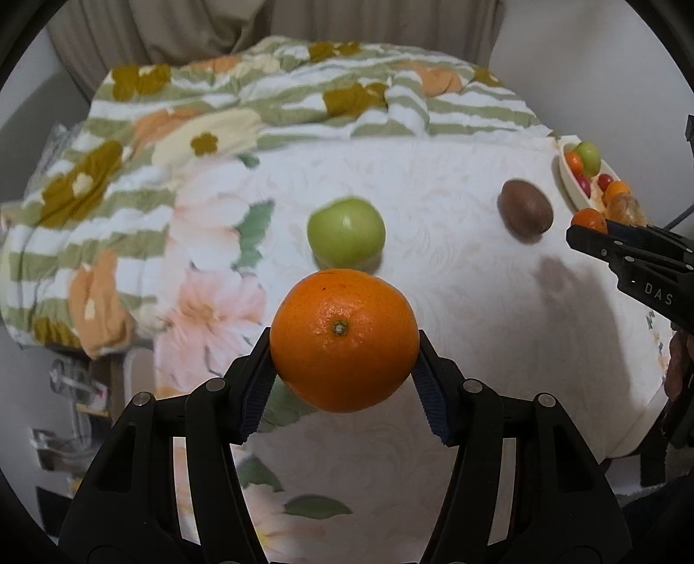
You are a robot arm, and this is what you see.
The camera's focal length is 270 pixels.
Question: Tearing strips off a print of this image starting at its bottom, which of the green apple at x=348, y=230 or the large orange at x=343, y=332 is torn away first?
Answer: The large orange

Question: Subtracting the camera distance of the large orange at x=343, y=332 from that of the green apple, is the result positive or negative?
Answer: Positive

